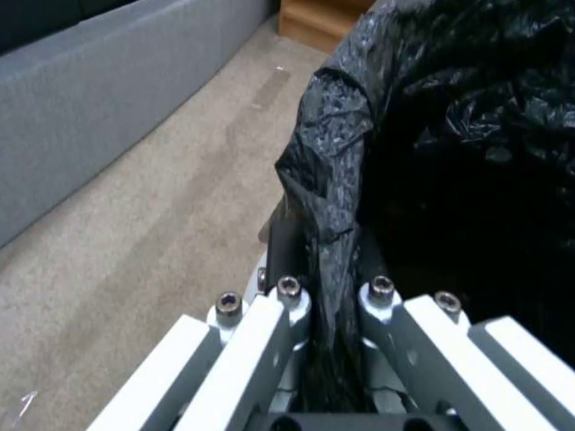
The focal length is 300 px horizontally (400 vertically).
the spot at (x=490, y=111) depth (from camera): 0.178 meters
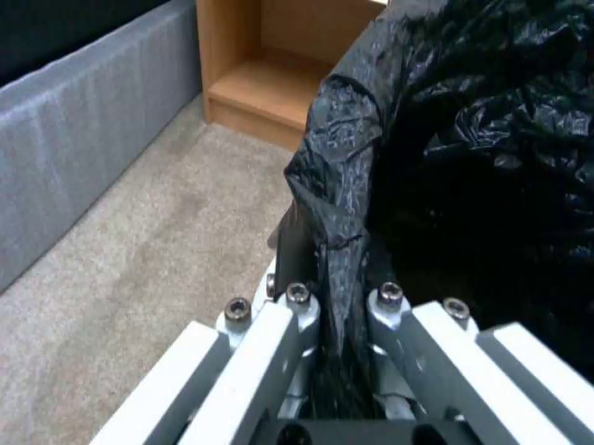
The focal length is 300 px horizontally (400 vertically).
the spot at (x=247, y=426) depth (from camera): 0.063 meters
